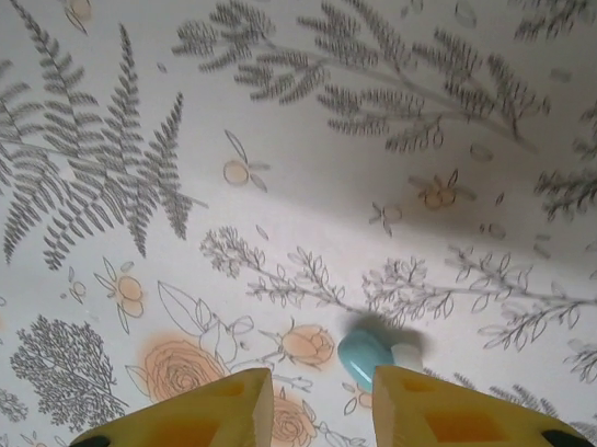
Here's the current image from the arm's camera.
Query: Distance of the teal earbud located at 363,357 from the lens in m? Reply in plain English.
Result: Looking through the camera, the teal earbud located at 363,357 is about 0.137 m away.
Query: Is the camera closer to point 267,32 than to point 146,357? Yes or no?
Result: Yes.
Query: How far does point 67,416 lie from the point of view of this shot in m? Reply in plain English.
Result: The camera sees point 67,416 at a depth of 0.203 m.
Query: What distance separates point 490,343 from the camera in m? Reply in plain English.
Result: Seen from the camera, point 490,343 lies at a depth of 0.134 m.
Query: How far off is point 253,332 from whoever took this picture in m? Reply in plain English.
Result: In this image, the depth of point 253,332 is roughly 0.158 m.
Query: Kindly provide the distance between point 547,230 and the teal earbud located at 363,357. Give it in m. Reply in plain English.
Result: The distance of point 547,230 from the teal earbud located at 363,357 is about 0.068 m.
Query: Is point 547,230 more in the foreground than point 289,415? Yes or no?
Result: Yes.
